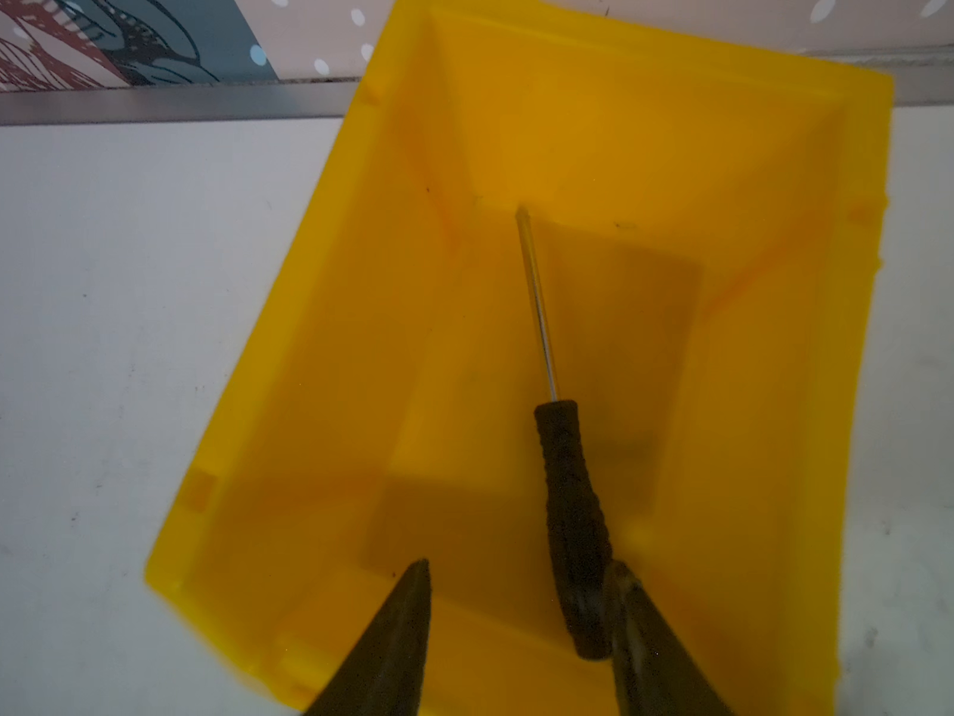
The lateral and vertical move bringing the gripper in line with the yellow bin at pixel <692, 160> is 0.052 metres right and 0.081 metres up.
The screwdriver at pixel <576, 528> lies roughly 0.035 metres from the fingertips.
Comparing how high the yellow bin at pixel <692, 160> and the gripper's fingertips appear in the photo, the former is higher.
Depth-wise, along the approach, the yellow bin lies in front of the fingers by 0.065 metres.
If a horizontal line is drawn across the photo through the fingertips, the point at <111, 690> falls below it.
